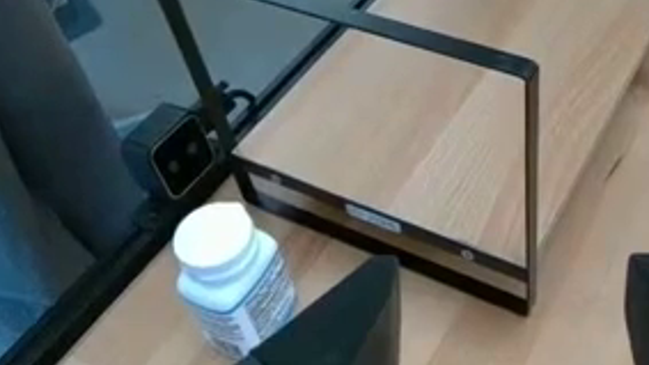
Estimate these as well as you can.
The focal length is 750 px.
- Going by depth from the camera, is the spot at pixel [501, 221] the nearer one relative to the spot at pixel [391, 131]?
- yes
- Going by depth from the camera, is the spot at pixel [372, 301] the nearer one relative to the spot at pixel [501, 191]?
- yes
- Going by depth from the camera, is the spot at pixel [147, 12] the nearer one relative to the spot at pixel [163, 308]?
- no
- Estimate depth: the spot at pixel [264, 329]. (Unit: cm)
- 41.5 centimetres
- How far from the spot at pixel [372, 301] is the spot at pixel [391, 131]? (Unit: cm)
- 38.0 centimetres
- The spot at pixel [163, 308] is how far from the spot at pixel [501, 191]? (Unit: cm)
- 21.1 centimetres
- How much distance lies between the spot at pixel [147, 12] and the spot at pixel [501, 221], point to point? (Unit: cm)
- 198.3 centimetres
